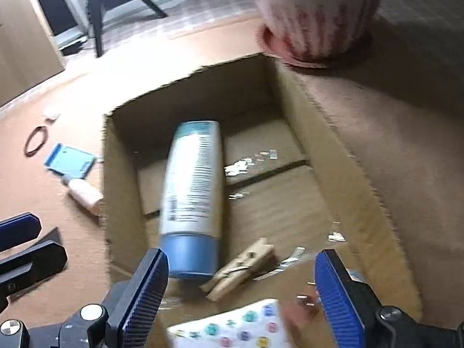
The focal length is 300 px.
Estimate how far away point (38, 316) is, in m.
0.221
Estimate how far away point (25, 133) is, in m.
0.379
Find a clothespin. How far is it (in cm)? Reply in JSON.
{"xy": [253, 259], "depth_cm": 20.6}
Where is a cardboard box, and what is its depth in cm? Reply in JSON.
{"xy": [287, 199], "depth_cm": 24.2}
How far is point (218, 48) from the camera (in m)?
0.385
